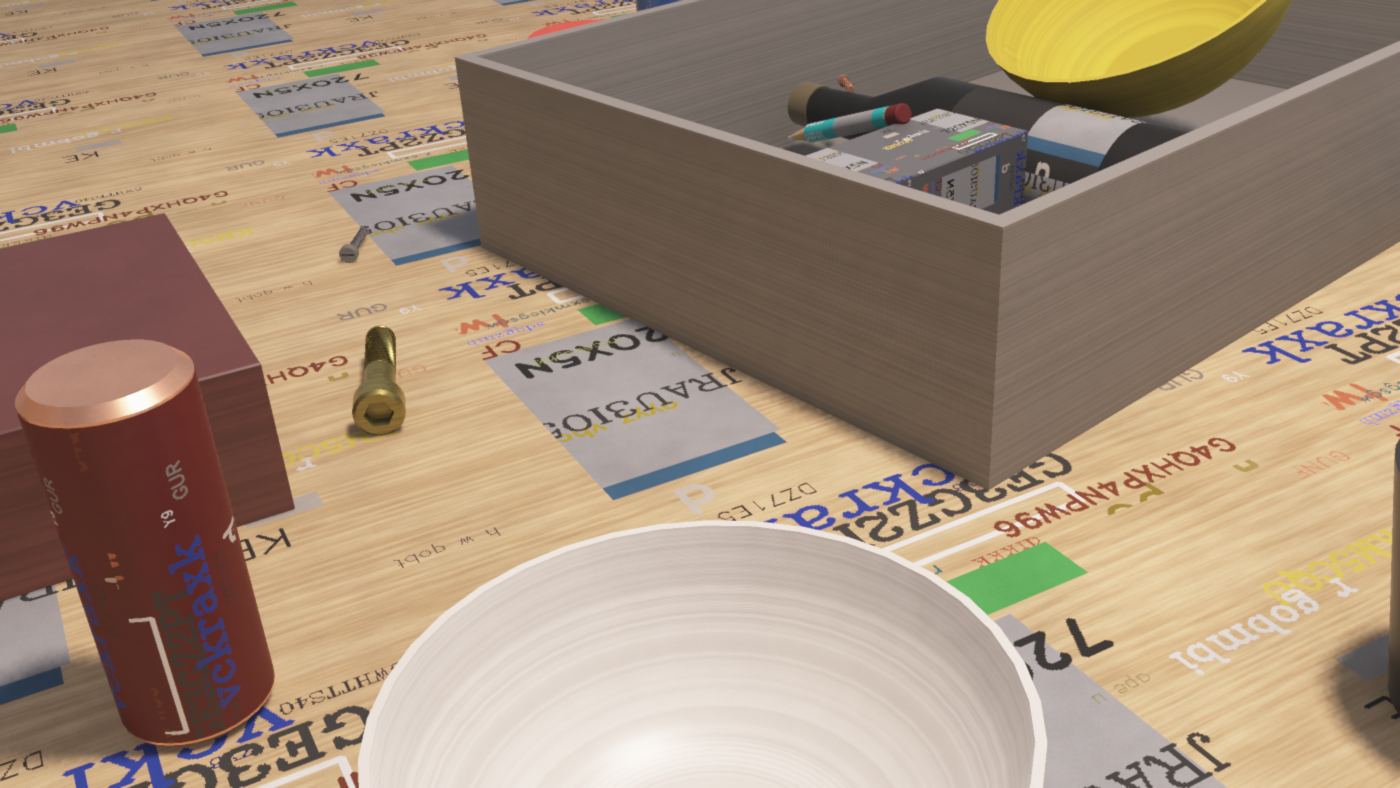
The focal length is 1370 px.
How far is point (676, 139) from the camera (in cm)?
66.3
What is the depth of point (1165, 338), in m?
0.640
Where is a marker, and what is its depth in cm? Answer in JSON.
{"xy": [854, 123], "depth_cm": 80.5}
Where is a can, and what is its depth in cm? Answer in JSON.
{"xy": [149, 537], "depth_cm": 42.7}
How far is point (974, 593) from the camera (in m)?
0.520
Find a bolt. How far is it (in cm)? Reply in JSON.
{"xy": [351, 249], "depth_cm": 83.9}
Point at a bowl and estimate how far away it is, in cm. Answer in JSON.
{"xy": [1127, 45], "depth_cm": 88.4}
